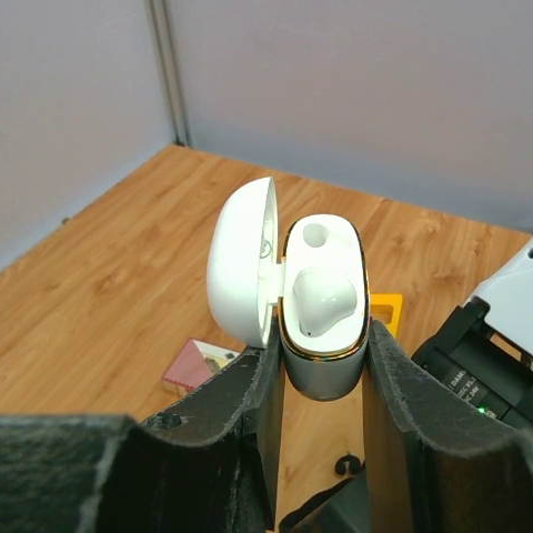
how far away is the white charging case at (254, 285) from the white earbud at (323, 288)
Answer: 0.7 in
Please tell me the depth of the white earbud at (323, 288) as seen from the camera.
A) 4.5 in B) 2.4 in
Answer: A) 4.5 in
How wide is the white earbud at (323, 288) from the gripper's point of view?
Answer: 0.6 in
